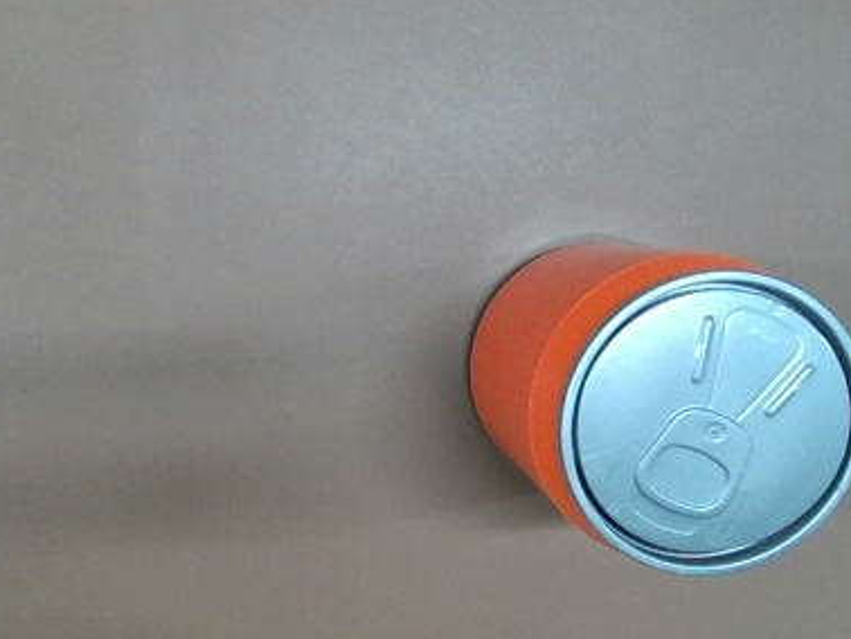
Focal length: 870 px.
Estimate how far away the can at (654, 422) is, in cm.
46.1
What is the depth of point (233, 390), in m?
0.661
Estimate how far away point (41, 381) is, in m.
0.660
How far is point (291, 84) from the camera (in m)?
0.623
